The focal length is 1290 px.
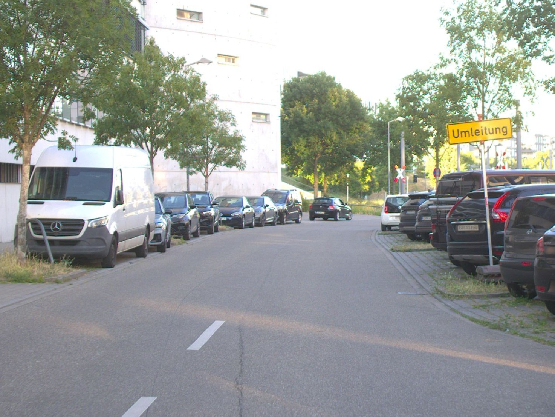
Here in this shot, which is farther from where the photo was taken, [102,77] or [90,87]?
[102,77]

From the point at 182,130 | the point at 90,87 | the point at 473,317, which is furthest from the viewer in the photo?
the point at 182,130

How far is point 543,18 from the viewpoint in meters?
21.6

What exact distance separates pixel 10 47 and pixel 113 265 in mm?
6515

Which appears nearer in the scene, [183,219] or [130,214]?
[130,214]

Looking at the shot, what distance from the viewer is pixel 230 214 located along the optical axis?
2241 inches

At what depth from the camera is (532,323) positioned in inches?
607

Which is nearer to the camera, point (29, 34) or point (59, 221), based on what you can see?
point (29, 34)

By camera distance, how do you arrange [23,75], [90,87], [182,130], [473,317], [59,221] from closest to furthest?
1. [473,317]
2. [90,87]
3. [23,75]
4. [59,221]
5. [182,130]

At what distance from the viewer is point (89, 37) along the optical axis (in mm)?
22097

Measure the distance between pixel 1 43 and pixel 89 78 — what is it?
5.67 feet

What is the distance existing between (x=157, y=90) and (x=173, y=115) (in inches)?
34.6

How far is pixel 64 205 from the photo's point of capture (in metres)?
26.1

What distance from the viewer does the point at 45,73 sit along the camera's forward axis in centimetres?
2174

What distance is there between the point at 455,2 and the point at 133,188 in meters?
12.7

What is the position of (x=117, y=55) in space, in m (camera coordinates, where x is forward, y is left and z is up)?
(23.28, 2.88, 2.73)

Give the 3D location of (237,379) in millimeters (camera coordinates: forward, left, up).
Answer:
(10767, 329, -1408)

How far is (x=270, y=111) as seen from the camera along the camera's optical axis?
76.7 metres

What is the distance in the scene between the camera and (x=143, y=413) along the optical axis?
9.01 metres

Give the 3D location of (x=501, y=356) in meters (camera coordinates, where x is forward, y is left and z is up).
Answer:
(12.44, -2.17, -1.42)

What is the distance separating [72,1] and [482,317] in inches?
388

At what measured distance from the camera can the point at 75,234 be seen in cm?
2563

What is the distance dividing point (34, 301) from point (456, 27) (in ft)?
65.9
